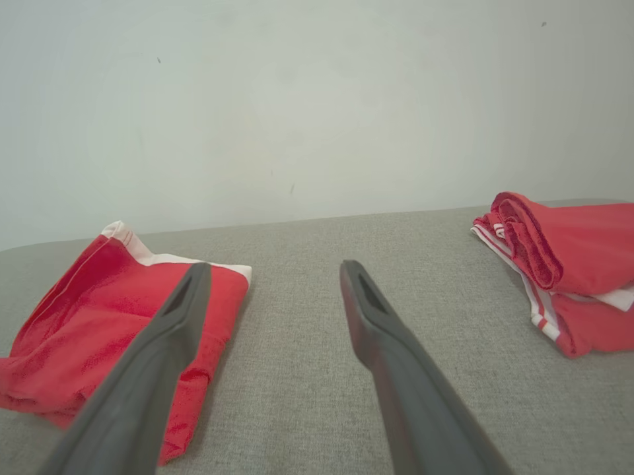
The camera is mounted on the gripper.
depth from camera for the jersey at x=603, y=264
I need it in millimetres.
Approx. 236 millimetres
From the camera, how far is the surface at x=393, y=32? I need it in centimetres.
Approx. 51 centimetres
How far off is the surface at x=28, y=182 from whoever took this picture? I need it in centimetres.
Approx. 64 centimetres
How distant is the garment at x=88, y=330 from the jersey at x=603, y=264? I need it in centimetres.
Approx. 36 centimetres
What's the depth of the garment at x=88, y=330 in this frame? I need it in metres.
Approx. 0.20 metres
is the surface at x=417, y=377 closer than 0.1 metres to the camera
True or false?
True
